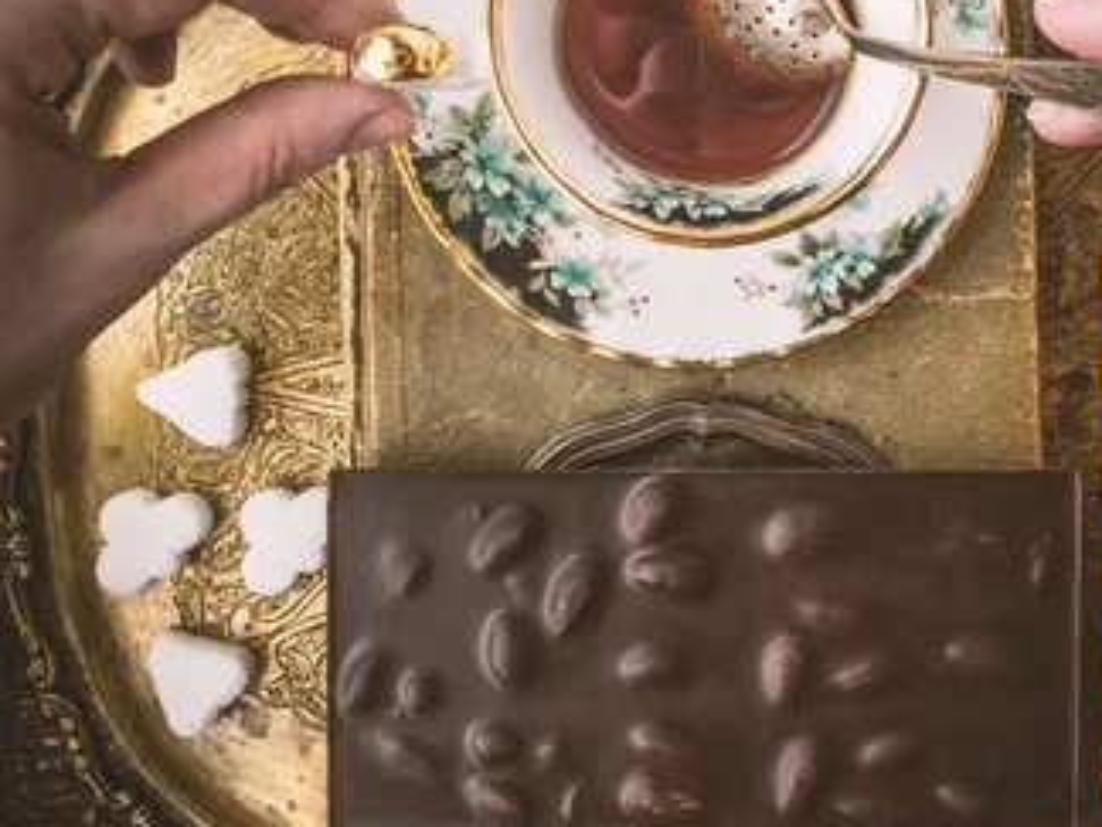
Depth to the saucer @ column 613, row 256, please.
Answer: 528 mm.
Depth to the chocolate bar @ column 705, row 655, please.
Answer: 518 mm.
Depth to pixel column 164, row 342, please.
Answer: 568 mm.
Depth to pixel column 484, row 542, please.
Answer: 515 mm.
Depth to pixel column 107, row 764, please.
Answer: 574 mm.
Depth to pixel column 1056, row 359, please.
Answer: 567 mm.
